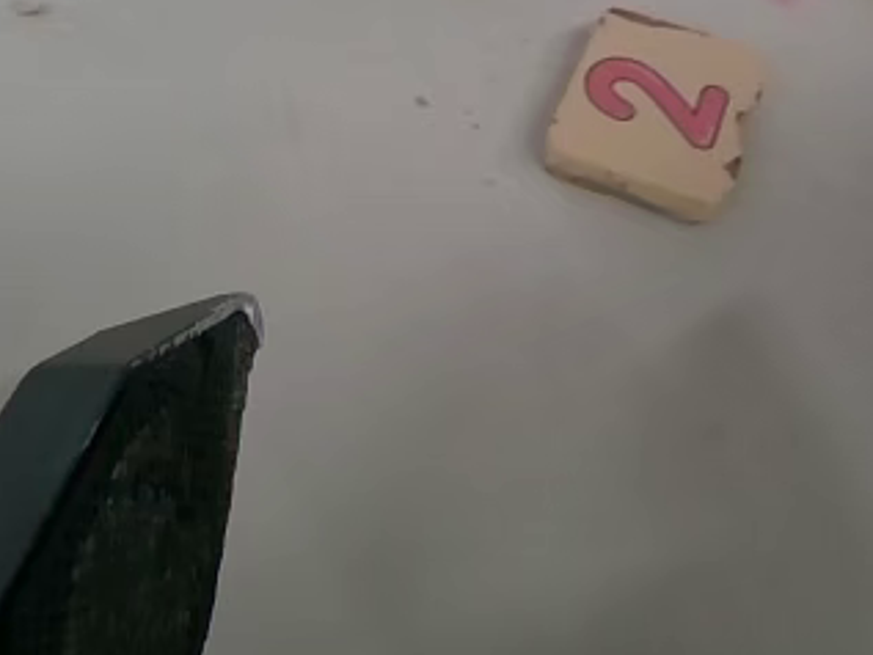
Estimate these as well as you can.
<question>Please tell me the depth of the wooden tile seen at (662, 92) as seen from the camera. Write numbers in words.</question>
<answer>Sixteen centimetres</answer>
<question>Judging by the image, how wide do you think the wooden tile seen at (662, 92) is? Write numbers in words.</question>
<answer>Three centimetres</answer>
